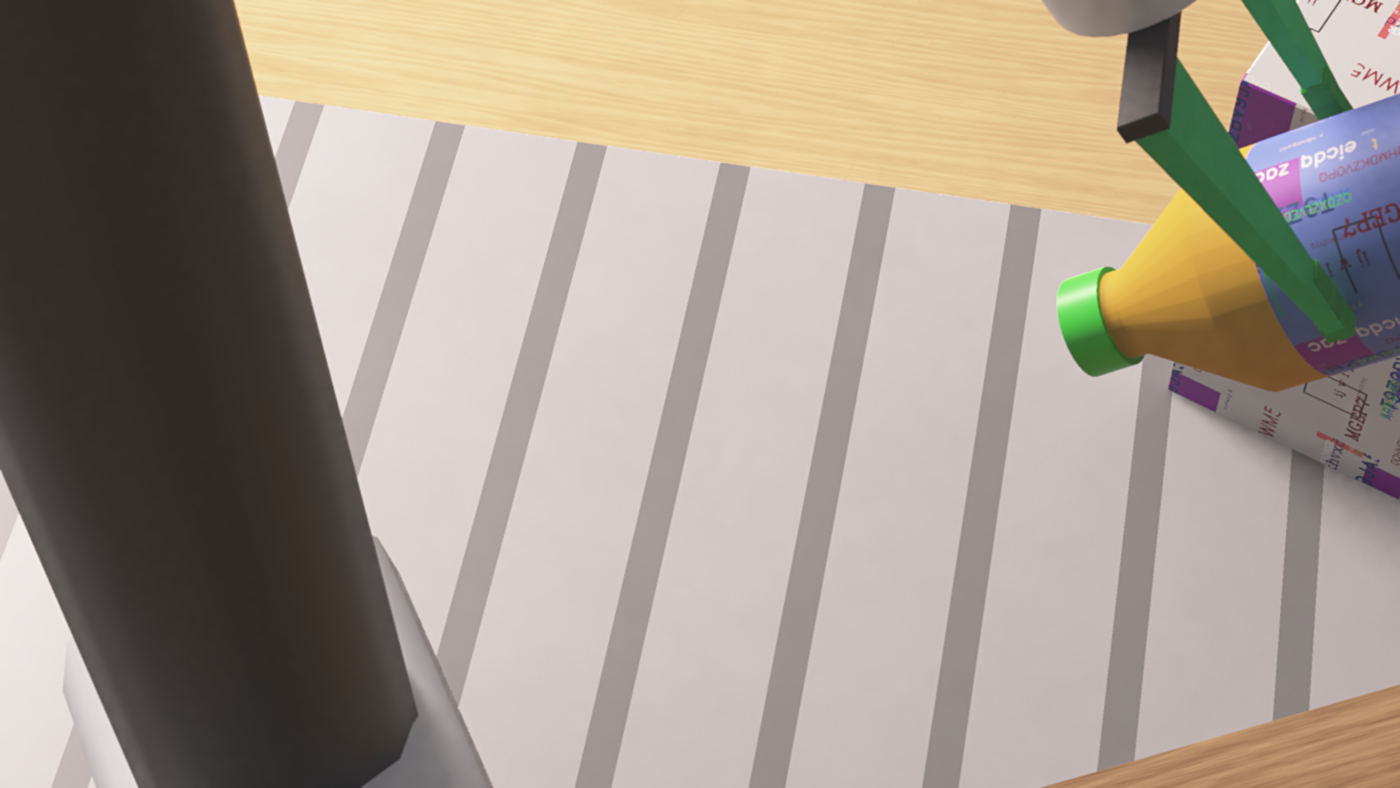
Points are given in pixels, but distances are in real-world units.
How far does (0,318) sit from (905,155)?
4.640 ft

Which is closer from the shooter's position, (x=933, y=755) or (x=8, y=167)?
(x=8, y=167)

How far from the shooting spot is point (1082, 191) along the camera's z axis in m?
1.944

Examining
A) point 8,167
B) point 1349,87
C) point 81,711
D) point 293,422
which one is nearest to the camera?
point 8,167

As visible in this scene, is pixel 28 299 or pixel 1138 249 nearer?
pixel 28 299

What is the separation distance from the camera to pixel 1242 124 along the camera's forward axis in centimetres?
94.8

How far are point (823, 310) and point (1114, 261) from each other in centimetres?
11.2

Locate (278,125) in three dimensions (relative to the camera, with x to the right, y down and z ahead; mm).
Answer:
(-162, -103, 1135)

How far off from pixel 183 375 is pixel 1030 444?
1.643 feet

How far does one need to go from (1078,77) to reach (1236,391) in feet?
3.242

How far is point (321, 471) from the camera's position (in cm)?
66.3

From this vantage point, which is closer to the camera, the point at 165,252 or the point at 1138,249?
the point at 165,252

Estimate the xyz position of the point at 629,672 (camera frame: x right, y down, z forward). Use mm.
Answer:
(-24, 93, 990)

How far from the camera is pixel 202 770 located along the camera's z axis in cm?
72.8

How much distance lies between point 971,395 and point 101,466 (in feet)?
1.628

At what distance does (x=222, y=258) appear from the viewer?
1.924 feet

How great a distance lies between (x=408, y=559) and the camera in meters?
1.016

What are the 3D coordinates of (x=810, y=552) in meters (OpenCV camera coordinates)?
(0.038, 0.055, 1.020)

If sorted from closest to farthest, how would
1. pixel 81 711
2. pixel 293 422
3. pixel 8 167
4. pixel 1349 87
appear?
pixel 8 167 < pixel 293 422 < pixel 81 711 < pixel 1349 87

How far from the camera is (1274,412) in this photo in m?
1.040

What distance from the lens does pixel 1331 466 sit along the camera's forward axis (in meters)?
1.044

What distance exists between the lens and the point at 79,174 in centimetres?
54.4

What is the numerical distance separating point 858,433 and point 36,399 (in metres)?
0.488
